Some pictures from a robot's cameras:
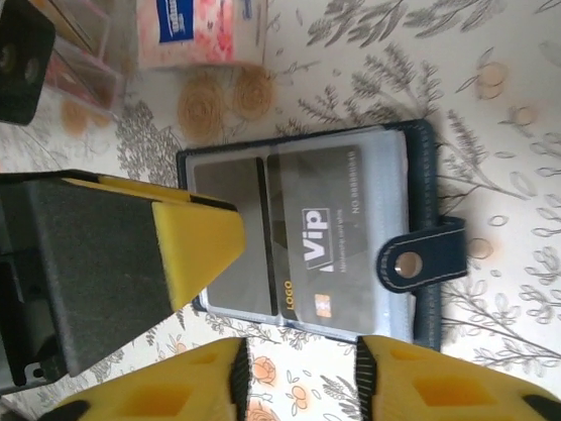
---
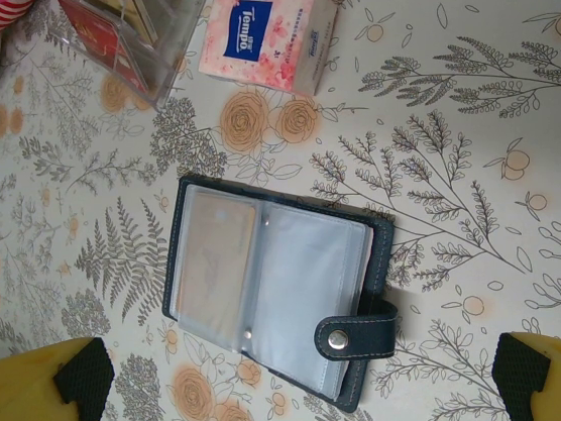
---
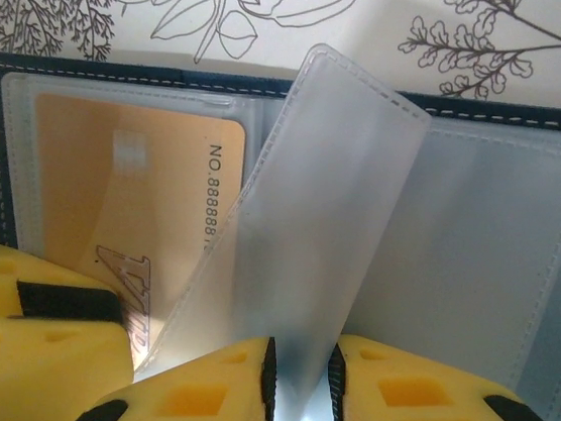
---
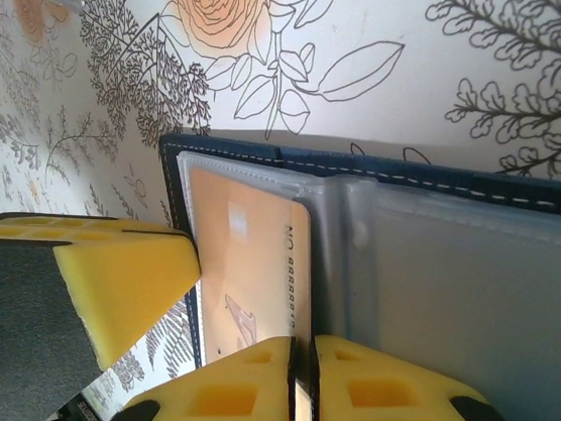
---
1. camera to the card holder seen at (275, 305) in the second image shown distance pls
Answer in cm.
Approximately 23.0 centimetres.
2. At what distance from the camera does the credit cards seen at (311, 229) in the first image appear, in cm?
Approximately 19.2 centimetres.
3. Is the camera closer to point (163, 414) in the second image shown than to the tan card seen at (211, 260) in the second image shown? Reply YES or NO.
NO.
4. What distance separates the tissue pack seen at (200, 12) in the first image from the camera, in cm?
Approximately 19.5 centimetres.
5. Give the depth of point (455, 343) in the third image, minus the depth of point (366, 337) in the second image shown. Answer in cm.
-10.9 centimetres.
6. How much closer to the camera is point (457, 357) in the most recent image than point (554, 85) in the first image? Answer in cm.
6.9 centimetres.
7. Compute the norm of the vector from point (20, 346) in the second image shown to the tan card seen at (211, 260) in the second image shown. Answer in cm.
Approximately 30.3 centimetres.
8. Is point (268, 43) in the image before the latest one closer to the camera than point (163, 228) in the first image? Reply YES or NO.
YES.
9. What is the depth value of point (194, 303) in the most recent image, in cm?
Approximately 15.1 centimetres.
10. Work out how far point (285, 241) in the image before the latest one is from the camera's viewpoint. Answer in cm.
Approximately 8.2 centimetres.
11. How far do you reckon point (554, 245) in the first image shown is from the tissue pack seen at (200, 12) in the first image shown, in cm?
Approximately 18.9 centimetres.
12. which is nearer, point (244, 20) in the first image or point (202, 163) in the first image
Point (244, 20) in the first image.
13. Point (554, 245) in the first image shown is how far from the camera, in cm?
Approximately 14.4 centimetres.
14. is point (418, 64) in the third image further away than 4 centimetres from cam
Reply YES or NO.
YES.
